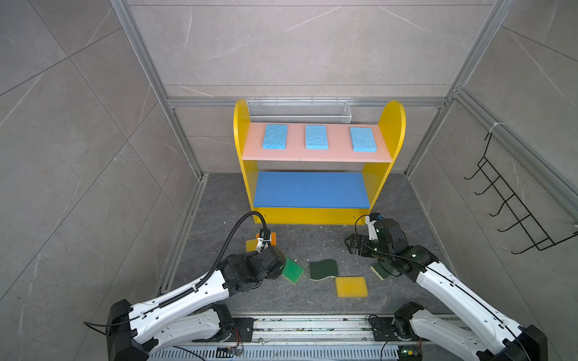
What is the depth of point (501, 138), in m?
0.69
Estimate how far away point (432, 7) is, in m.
0.71
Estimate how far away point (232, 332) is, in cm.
74.1
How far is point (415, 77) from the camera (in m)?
0.87
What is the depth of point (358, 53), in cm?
80.4
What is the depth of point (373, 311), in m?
0.80
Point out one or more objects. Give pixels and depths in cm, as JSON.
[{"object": "black wire hook rack", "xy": [541, 240], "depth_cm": 59.4}, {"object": "large yellow sponge", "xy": [346, 287], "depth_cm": 82.8}]
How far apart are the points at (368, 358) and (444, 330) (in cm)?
28.1
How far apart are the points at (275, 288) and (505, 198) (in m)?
0.84
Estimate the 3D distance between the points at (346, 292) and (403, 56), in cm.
90.6
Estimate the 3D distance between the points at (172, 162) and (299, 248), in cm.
71.9
